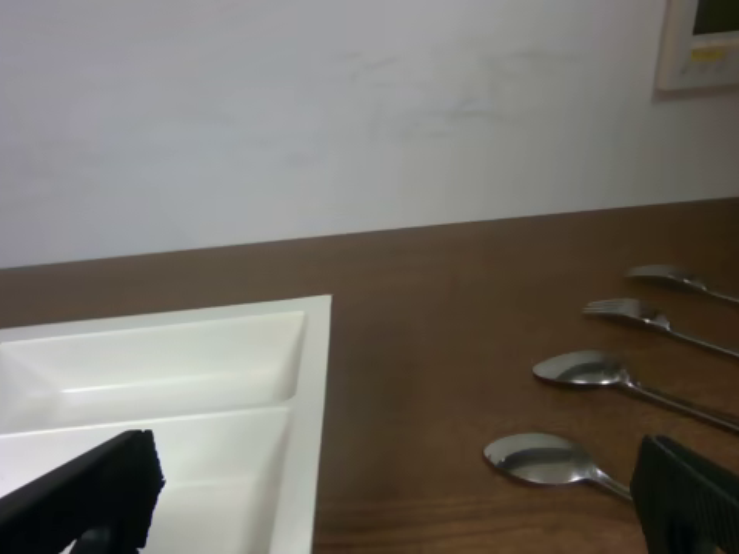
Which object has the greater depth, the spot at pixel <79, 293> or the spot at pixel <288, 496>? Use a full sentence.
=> Between the spot at pixel <79, 293> and the spot at pixel <288, 496>, the greater distance from the camera belongs to the spot at pixel <79, 293>.
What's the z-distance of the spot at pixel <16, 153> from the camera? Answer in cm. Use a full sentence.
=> From the lens, the spot at pixel <16, 153> is about 58.6cm away.
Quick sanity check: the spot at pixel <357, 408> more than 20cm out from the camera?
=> Yes.
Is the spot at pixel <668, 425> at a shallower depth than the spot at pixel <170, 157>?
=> Yes.
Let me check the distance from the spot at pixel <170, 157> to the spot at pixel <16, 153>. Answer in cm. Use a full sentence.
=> The segment joining the spot at pixel <170, 157> and the spot at pixel <16, 153> has a length of 17.3cm.
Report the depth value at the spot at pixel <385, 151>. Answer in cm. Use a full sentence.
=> The camera depth at the spot at pixel <385, 151> is 59.0cm.
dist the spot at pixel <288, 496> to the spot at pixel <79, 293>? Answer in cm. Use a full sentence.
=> Measured in 3D, the distance from the spot at pixel <288, 496> to the spot at pixel <79, 293> is 44.2cm.
